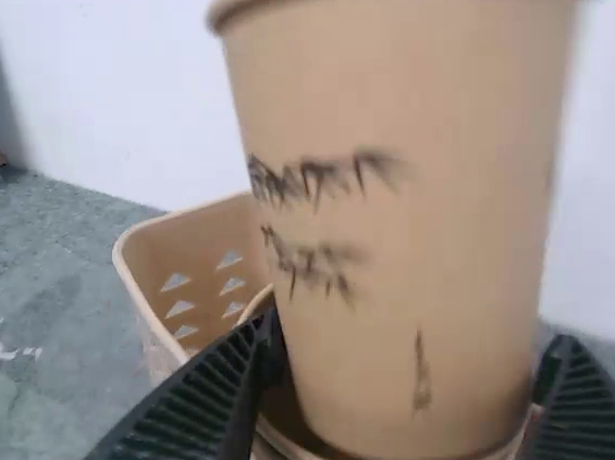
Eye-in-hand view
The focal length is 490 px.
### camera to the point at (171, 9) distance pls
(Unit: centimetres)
Around 37.5cm.

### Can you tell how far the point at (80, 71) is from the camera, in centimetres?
Around 44.4cm.

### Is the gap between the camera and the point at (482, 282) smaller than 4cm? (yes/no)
No.

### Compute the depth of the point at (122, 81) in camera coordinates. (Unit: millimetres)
Around 432mm.

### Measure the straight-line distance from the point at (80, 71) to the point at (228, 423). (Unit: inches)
Around 17.2in.

